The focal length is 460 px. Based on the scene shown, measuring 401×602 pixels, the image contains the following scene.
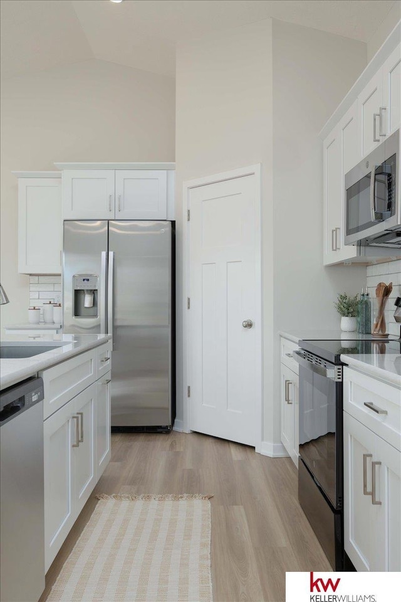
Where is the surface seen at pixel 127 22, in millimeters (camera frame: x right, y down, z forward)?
(-608, -2319, 3859)

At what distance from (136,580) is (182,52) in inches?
151

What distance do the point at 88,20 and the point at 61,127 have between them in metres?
1.14

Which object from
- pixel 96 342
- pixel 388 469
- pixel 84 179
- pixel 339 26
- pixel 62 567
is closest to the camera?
pixel 388 469

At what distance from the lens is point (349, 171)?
2.71 m

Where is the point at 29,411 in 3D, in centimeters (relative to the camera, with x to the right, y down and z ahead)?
(-54, 35, 146)

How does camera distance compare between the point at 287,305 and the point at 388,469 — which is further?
the point at 287,305

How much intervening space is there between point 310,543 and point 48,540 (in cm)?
114

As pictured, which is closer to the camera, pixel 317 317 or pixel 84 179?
pixel 317 317

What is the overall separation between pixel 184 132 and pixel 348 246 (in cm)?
184

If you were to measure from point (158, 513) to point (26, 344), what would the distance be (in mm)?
1094

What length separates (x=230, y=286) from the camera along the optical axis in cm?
361

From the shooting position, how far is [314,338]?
2607mm

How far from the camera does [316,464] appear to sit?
83.4 inches

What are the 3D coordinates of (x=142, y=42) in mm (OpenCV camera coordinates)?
(-522, -2326, 4172)

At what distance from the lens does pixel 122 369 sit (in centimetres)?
389

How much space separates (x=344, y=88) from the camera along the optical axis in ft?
11.1

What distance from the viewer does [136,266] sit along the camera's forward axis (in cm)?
389

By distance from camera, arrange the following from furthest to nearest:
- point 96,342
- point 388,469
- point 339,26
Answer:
point 339,26
point 96,342
point 388,469

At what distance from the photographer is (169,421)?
12.6ft

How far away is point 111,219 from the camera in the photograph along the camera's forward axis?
164 inches

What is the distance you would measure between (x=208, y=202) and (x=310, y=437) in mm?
2177

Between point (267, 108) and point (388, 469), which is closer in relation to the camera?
point (388, 469)
